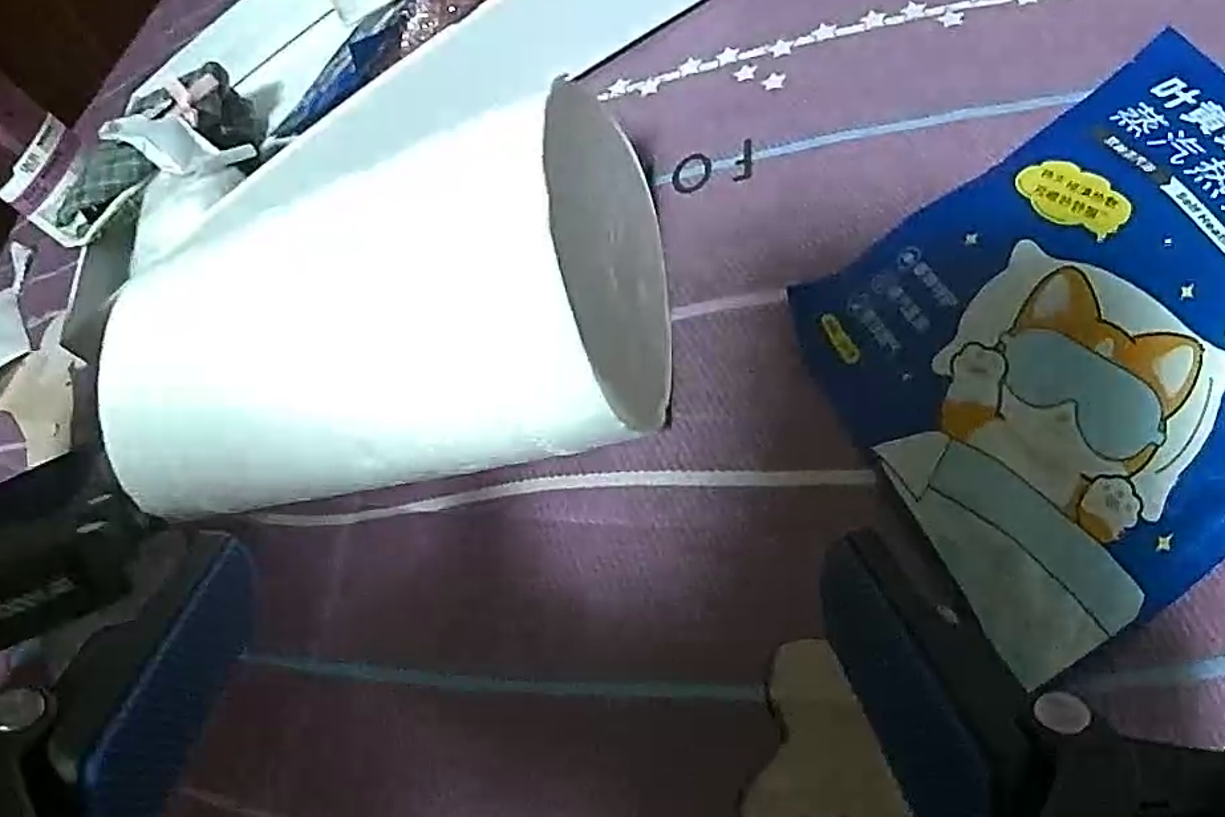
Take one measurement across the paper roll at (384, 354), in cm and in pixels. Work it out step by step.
Real size ≈ 6.7 cm
Edges: (352, 175), (407, 482)
Size in pixels = sqrt((407 - 352)^2 + (482 - 175)^2) = 312 px
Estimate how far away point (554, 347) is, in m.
0.14
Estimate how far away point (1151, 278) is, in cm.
12.1
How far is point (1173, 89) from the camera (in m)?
0.14
